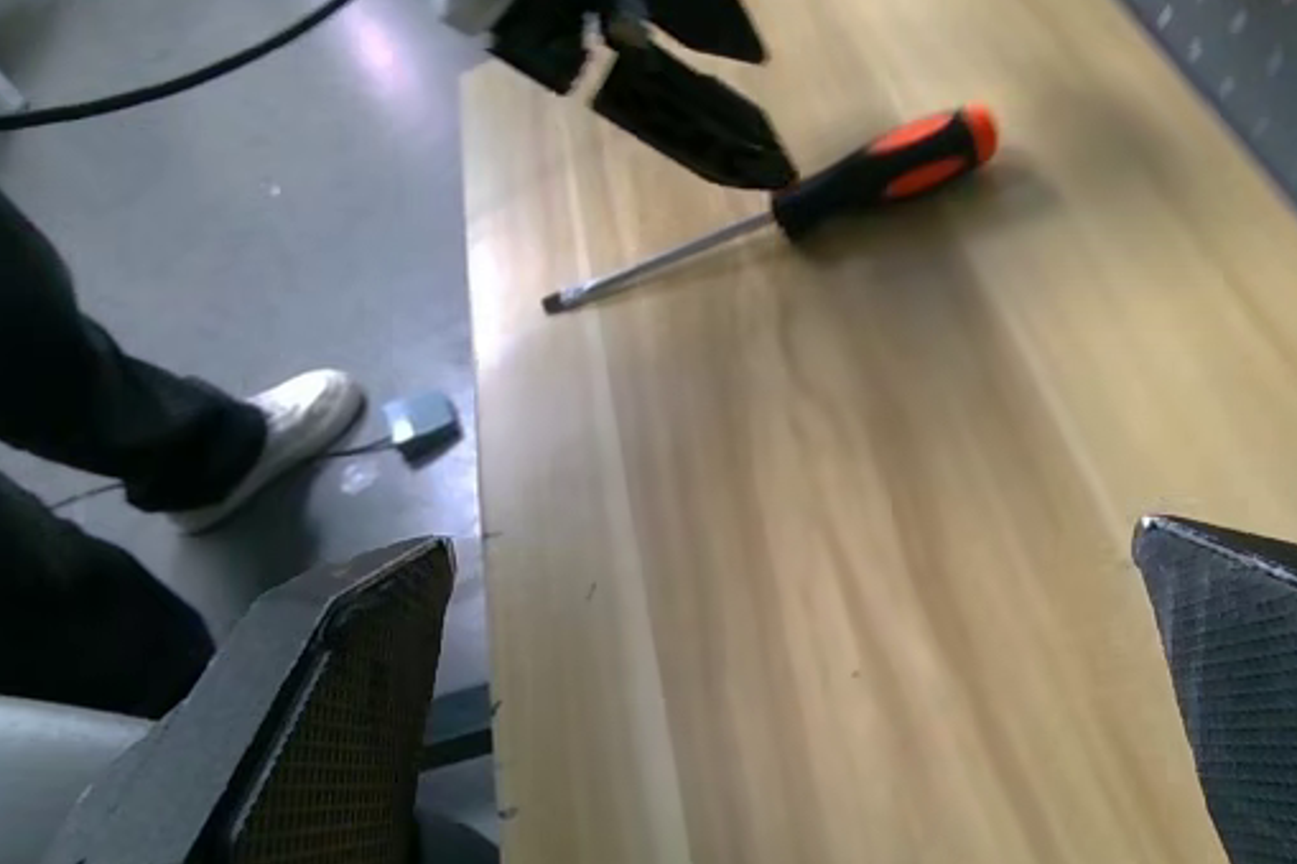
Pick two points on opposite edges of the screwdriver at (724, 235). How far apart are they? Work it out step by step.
Real size ≈ 18.0 cm
Edges: (544, 308), (993, 128)
Apparent size = √((993 - 544)² + (308 - 128)²) = 484 px
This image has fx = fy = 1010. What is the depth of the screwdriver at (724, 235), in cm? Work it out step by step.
Distance from the camera = focal length · real size / apparent size = 1010 · 18.0 / 484 = 37.6 cm
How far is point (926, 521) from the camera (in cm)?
29.8
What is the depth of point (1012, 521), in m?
0.291
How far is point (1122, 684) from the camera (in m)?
0.258
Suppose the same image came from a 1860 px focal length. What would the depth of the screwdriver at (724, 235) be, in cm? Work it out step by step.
Distance from the camera = focal length · real size / apparent size = 1860 · 18.0 / 484 = 69.2 cm
